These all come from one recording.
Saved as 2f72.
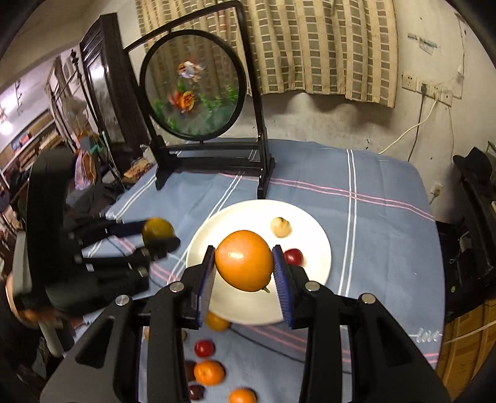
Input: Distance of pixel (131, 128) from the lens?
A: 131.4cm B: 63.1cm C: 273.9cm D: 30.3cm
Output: A
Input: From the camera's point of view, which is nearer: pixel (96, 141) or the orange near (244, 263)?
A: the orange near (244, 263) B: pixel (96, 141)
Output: A
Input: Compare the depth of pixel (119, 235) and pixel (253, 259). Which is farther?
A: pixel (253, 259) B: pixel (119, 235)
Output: B
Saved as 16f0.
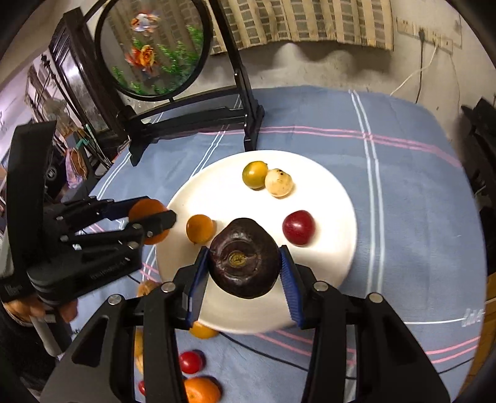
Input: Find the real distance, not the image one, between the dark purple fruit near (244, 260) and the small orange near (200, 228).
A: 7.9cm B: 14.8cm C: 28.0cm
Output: B
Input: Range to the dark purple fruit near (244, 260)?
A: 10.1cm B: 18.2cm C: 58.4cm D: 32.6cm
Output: A
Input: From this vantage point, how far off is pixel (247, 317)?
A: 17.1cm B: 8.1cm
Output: A
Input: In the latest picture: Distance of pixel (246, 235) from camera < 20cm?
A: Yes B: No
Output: A
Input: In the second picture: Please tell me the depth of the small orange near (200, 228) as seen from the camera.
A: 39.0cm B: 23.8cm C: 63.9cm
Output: B
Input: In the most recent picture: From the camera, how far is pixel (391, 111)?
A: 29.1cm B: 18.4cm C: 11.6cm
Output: A
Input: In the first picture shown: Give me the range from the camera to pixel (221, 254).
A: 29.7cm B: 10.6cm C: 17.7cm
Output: B
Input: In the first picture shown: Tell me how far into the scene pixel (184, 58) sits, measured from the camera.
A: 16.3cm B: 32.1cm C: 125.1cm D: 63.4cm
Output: B
